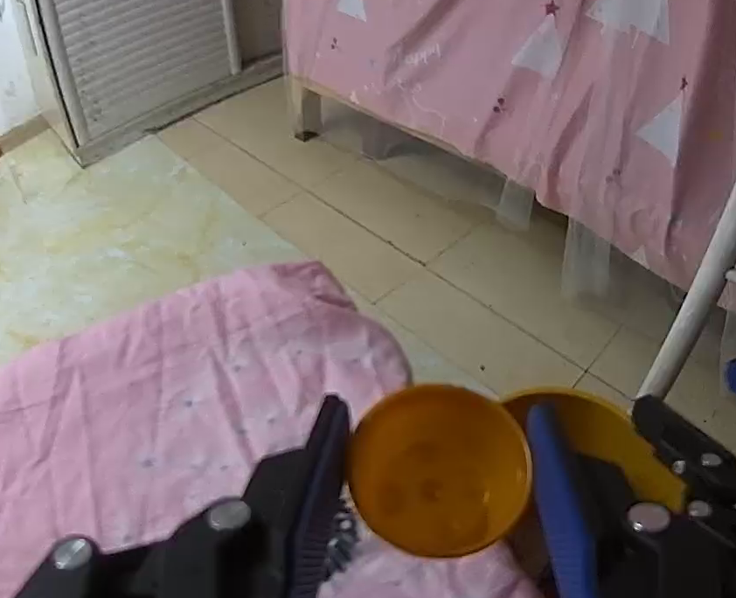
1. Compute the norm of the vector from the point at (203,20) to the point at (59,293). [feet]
The estimated distance from the point at (59,293) to the point at (203,20) is 4 feet.
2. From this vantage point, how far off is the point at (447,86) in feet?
The point at (447,86) is at a depth of 4 feet.
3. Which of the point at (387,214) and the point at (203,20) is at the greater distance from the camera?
Looking at the point at (387,214) and the point at (203,20), the one further back is the point at (203,20).
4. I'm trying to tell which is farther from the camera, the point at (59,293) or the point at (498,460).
Checking the point at (59,293) against the point at (498,460), the farther from the camera turns out to be the point at (59,293).
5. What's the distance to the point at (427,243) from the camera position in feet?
The image puts the point at (427,243) at a depth of 5 feet.
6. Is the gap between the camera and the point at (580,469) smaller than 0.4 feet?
yes
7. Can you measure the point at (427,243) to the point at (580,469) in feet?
From the point at (427,243) to the point at (580,469) it is 5 feet.
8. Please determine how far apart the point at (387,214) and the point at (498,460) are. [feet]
The real-world distance between the point at (387,214) and the point at (498,460) is approximately 5 feet.
